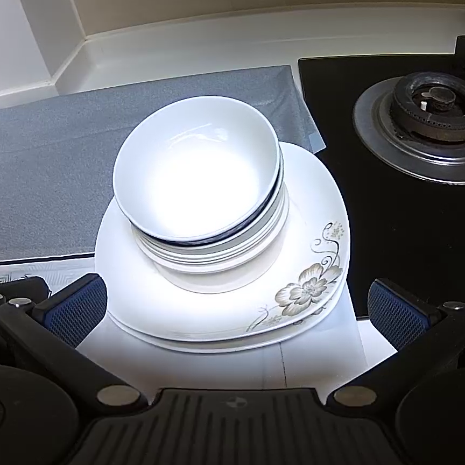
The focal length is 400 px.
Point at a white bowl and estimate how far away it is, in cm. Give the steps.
Location: (195, 172)
Endpoints: (113, 169), (279, 169)
Apparent size = 279 − 113 = 166 px
Real size ≈ 11.8 cm
Depth = focal length × real size / apparent size = 400 × 11.8 / 166 = 28.4 cm
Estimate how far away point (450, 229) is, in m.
0.334
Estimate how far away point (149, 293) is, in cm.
31.8
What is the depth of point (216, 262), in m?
0.270
